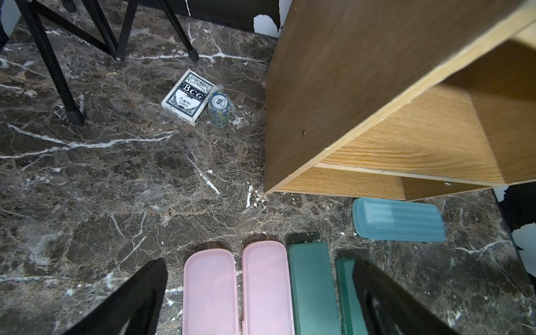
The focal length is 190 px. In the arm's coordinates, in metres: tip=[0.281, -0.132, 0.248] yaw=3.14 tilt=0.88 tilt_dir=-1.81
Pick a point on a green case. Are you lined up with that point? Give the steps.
Green case: at (310, 263)
Where the gripper would land if it went straight down: (225, 251)
Gap right in the image ≈ 0.137 m
Gap up in the image ≈ -0.018 m
Image right, in the arm's axes = (cos(yaw), sin(yaw)) = (cos(3.14), sin(3.14)) = (-1.000, 0.002)
Image up, in the arm's axes = (-sin(yaw), cos(yaw)) = (-0.002, -1.000)
Move = gap right * image right + gap up * image up = 0.137 * (-1.000, 0.002) + (-0.018) * (-0.002, -1.000) = (-0.137, 0.018) m
Target = tip + move = (0.281, -0.132) + (-0.137, 0.018) = (0.144, -0.114) m
Distance to move = sqrt((-0.137)^2 + 0.018^2) = 0.138 m
Lined up (within 0.02 m)? 0.138 >= 0.02, so no
